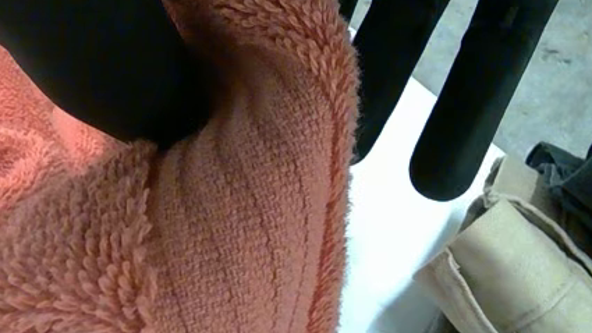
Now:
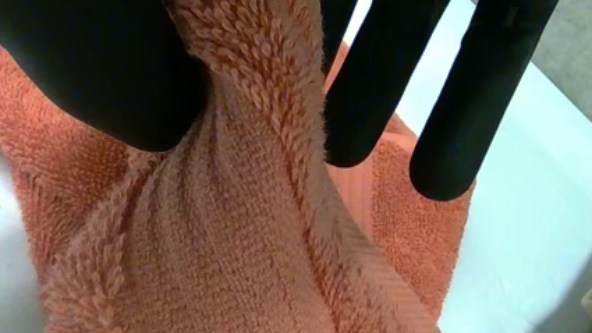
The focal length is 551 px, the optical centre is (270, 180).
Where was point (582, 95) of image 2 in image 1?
[434, 80]
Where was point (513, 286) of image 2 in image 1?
[361, 271]
